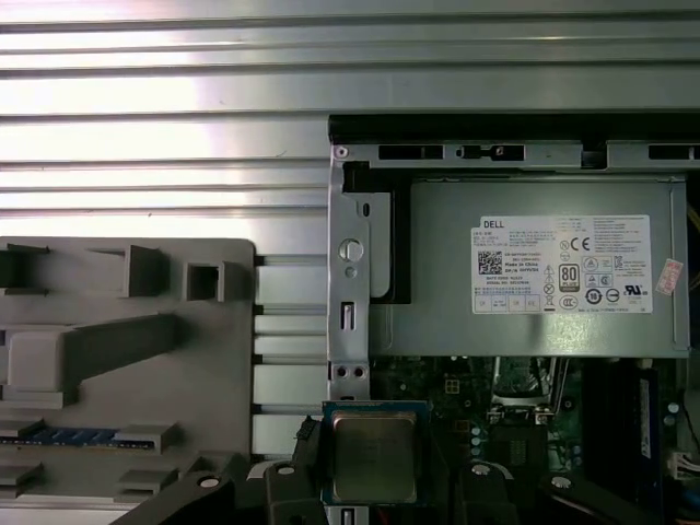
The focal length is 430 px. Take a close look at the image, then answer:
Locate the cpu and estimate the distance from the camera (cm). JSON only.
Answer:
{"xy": [374, 453], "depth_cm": 14.9}

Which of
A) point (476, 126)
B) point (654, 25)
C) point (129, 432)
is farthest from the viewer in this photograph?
point (654, 25)

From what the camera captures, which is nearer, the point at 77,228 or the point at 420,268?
the point at 420,268

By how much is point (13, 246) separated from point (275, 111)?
0.224 m

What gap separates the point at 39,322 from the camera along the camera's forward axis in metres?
0.348

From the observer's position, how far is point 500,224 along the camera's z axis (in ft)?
0.619

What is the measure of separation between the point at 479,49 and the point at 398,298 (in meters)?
0.272

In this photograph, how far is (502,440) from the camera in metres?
0.321

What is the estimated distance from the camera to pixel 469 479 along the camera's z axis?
0.103m

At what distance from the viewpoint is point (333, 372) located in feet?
0.572

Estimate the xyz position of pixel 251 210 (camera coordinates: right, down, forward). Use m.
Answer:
(-0.081, -0.047, 0.354)

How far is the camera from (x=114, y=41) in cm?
36.4

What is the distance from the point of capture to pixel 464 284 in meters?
0.188

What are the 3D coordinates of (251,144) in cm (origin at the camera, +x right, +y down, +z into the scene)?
(-8.2, -10.1, 35.6)

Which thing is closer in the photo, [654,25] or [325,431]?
[325,431]

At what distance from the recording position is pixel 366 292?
17.6 cm

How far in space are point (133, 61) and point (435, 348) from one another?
1.152 feet

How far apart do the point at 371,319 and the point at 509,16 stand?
1.008 feet
